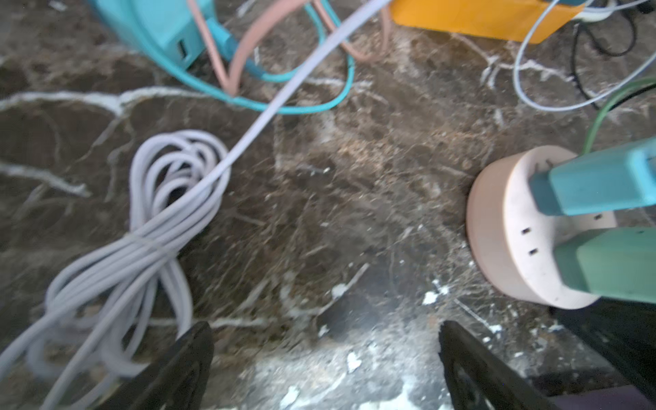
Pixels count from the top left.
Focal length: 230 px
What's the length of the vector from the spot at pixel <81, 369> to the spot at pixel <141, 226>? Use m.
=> ~0.07m.
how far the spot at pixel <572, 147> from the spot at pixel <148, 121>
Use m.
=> ~0.33m.
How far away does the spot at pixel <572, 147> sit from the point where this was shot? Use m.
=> ~0.20m.
